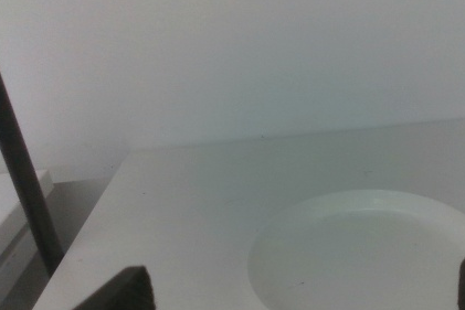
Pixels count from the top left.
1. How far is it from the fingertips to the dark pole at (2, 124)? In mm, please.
Approximately 382 mm.
